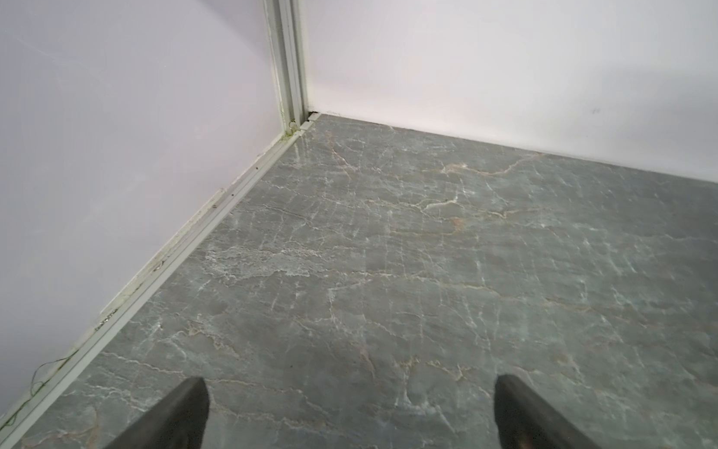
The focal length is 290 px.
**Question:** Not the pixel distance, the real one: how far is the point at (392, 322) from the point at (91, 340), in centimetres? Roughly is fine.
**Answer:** 27 cm

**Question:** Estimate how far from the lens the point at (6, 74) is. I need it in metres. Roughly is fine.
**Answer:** 0.18 m

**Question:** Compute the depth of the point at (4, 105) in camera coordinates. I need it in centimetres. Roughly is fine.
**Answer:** 18 cm

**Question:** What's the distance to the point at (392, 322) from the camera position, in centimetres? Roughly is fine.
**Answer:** 22 cm

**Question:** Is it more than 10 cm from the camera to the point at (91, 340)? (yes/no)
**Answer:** yes

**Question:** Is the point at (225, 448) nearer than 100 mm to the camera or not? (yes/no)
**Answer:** no

